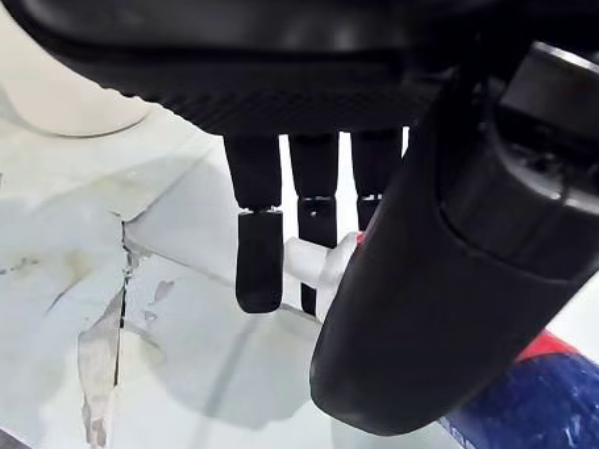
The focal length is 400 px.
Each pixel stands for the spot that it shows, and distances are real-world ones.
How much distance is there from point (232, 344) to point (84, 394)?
0.052 meters

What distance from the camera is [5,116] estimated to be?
0.250 m

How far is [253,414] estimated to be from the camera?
0.146 meters

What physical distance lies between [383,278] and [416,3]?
3.5 cm

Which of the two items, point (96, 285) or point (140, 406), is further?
point (96, 285)

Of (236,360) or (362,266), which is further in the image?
(236,360)

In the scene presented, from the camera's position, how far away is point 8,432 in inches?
5.61

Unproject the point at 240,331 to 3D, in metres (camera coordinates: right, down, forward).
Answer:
(-0.024, 0.045, 0.170)

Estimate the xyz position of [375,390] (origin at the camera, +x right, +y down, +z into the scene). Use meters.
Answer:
(0.014, 0.030, 0.068)

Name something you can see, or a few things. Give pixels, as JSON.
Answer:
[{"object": "white cap", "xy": [310, 261]}]

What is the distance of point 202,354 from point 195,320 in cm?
1.6

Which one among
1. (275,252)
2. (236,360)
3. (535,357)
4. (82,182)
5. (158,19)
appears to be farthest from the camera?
(82,182)

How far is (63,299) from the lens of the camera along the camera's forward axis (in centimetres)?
17.7

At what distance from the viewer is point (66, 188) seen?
8.60 inches

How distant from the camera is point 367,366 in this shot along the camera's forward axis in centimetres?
6.6

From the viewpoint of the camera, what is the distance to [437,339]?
57 millimetres

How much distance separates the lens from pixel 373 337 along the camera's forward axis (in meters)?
0.063

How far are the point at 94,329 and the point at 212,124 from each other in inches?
4.88
